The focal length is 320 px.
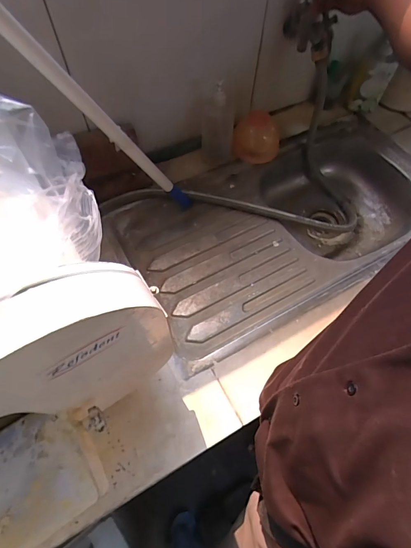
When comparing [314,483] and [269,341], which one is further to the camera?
[269,341]

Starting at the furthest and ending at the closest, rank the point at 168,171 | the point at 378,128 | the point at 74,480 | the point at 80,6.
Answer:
the point at 378,128 → the point at 168,171 → the point at 80,6 → the point at 74,480

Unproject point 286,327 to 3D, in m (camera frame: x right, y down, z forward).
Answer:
(0.148, 0.098, 0.587)

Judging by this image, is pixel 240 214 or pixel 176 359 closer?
pixel 176 359

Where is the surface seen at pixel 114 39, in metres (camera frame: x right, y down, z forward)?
(-0.149, -0.385, 0.526)

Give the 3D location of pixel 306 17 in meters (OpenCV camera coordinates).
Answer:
(0.198, -0.503, 0.628)

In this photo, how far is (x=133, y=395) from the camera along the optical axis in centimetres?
52.6

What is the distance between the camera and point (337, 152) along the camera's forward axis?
857 millimetres

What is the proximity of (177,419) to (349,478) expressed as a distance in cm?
28.7

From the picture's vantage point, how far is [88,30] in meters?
0.516

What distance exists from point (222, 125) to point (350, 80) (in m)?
0.405

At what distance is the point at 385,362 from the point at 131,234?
1.759 ft

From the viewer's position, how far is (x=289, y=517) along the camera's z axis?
1.238 ft

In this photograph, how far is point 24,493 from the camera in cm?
32.9

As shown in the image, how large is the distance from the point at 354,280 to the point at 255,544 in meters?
0.492

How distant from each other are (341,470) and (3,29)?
538mm

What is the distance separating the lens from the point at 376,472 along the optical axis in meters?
0.246

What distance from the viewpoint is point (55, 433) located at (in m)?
0.354

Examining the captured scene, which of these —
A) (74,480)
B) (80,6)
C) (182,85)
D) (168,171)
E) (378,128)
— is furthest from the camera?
(378,128)

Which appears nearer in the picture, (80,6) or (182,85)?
(80,6)

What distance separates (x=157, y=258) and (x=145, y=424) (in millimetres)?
308

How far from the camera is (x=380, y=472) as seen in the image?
0.781ft

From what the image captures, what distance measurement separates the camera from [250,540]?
0.544 meters
